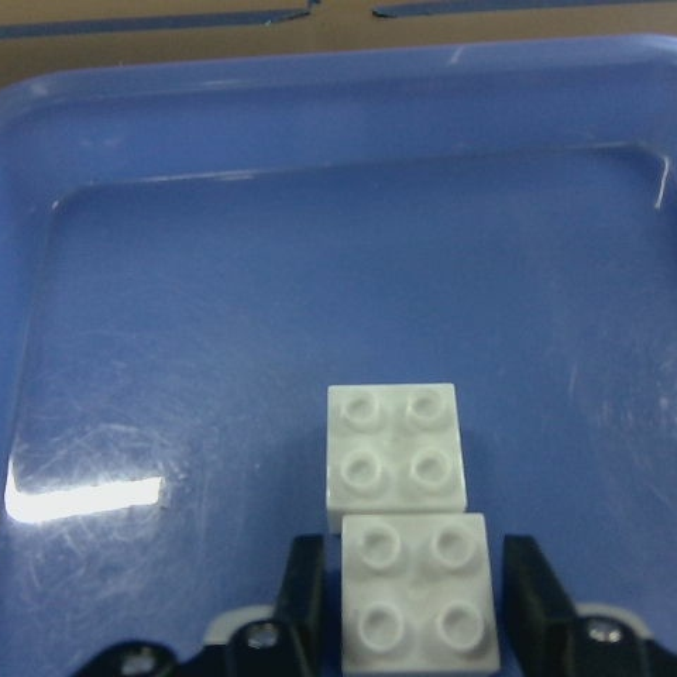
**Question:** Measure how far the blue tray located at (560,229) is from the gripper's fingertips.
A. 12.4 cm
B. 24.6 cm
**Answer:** A. 12.4 cm

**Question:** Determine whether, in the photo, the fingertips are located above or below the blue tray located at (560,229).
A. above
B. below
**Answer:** B. below

